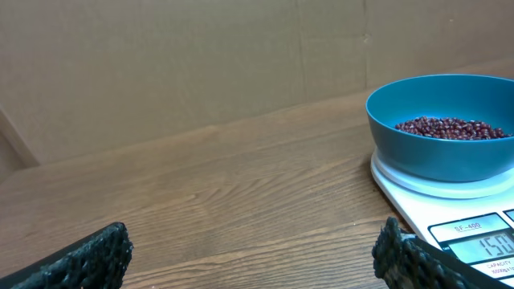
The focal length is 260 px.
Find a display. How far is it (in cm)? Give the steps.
Pixel: (491, 246)
Endpoints: (479, 236), (484, 260)
Size in the image = √((484 - 479)² + (260 - 236)²) = 25 px
Real size ≈ 2.2 cm
Depth = focal length × real size / size in the image = 260 × 2.2 / 25 = 22.9 cm
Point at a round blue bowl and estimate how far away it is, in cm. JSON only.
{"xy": [470, 97], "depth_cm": 33.1}
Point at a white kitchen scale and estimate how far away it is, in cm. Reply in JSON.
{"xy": [458, 213], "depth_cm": 25.6}
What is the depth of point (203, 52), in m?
0.55
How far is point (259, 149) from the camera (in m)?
0.48
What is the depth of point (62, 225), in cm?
40.6
